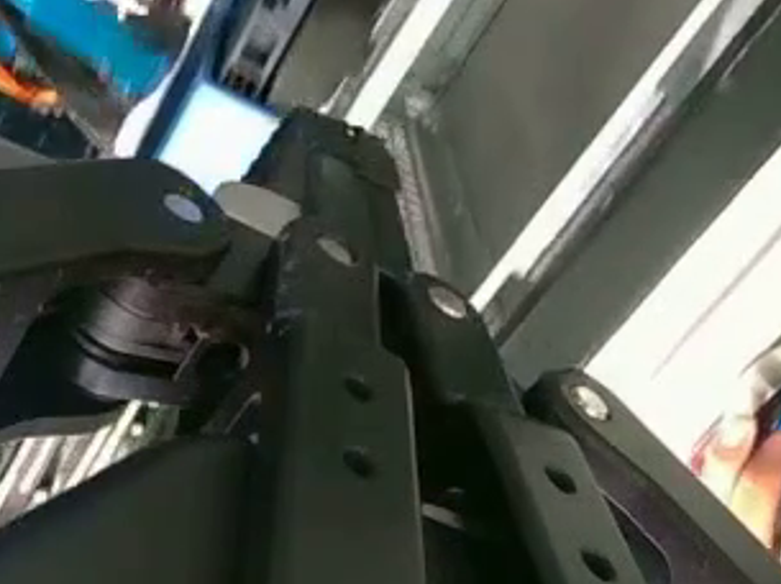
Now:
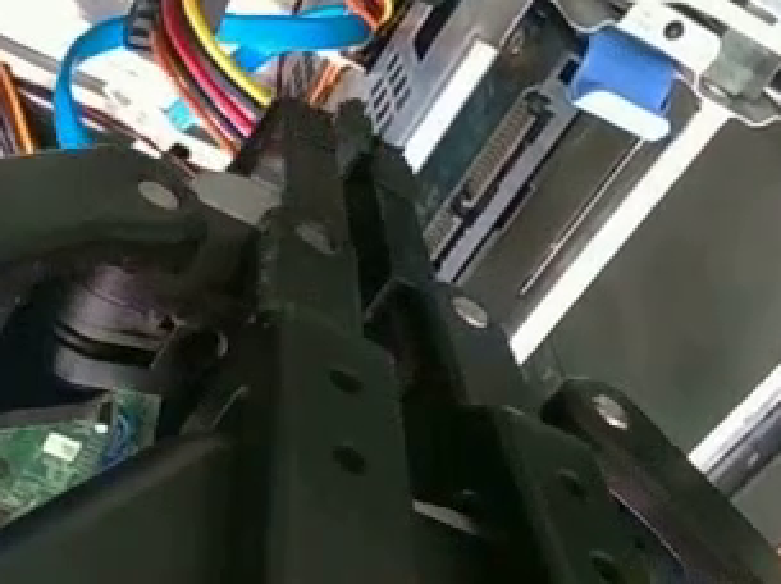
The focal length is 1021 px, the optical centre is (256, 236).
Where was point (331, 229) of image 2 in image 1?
moved
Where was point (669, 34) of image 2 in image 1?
out of view
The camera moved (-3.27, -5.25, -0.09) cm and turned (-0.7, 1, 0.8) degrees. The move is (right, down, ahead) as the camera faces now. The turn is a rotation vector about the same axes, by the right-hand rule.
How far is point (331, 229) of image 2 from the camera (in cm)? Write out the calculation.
Match in image 1: it moved, so can't triangulate
Depth ≈ 12.4 cm
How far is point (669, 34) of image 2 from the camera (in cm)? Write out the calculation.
Match in image 1: out of view, so can't triangulate
Depth ≈ 16.2 cm
